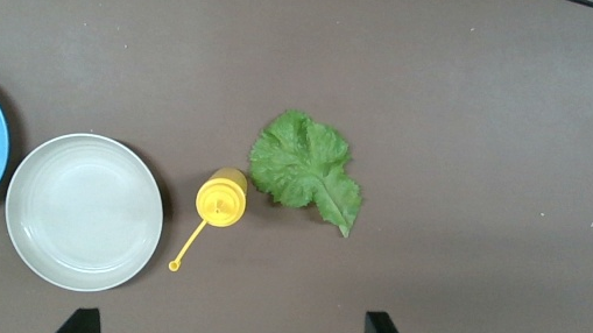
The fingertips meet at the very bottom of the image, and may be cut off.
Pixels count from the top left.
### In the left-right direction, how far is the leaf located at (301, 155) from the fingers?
right 58 millimeters

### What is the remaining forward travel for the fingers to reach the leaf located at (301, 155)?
about 400 millimeters

